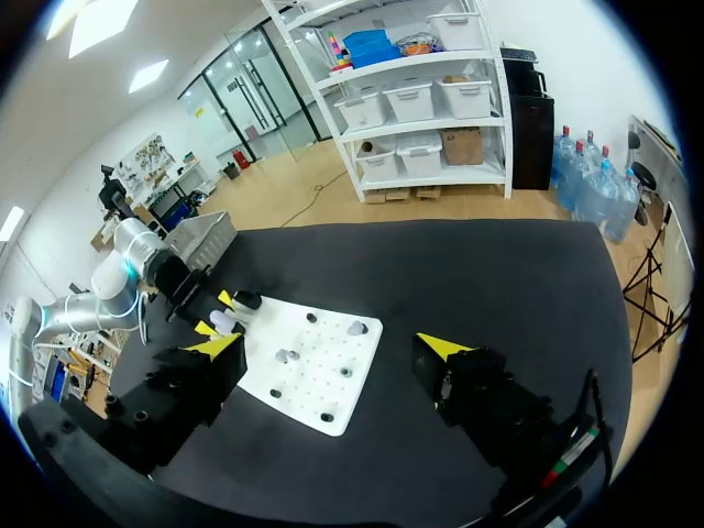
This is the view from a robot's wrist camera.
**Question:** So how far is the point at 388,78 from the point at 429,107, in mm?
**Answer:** The distance is about 573 millimetres.

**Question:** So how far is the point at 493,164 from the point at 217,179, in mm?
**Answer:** The distance is about 4701 millimetres.

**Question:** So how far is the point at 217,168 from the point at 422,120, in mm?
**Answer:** The distance is about 4314 millimetres.

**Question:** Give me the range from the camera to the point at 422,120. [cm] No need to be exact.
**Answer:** About 117 centimetres.

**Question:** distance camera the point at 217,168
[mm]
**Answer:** 4110 millimetres from the camera.

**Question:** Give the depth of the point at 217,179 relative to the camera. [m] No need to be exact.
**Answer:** Maybe 4.18 metres.

